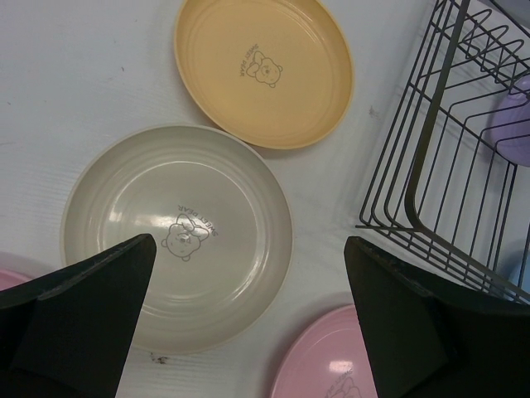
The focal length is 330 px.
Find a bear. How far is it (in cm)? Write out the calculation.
Pixel: (185, 238)
Edges: (172, 253), (194, 224)
Size in the image = sqrt((194 - 172)^2 + (253 - 224)^2) = 36 px
Real size: about 3.3 cm
Depth = focal length * real size / size in the image = 330 * 3.3 / 36 = 30.2 cm
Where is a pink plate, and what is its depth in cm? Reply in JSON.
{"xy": [326, 365], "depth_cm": 32.8}
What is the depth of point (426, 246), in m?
0.393
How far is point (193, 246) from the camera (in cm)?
30.0
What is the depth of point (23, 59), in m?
0.277
